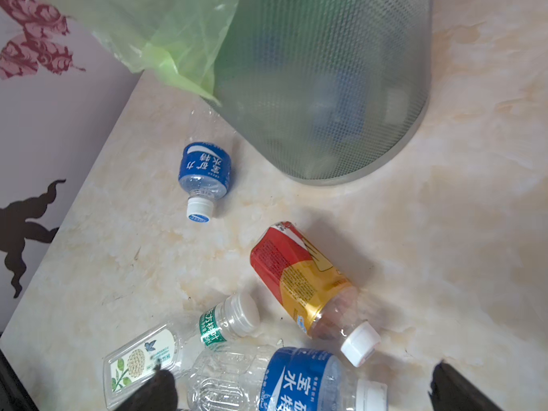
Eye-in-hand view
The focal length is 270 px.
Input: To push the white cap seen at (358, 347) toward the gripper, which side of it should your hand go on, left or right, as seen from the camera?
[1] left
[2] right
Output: 2
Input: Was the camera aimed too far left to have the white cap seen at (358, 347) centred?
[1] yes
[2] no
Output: 1
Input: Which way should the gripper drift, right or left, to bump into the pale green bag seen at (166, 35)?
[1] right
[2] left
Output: 2
